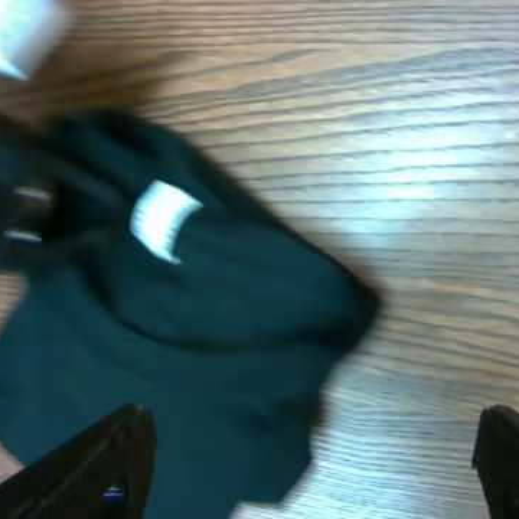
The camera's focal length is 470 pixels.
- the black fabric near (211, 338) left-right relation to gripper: left
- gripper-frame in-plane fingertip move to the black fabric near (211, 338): 6 centimetres left, then 9 centimetres down
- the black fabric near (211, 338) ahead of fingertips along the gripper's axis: 16 centimetres
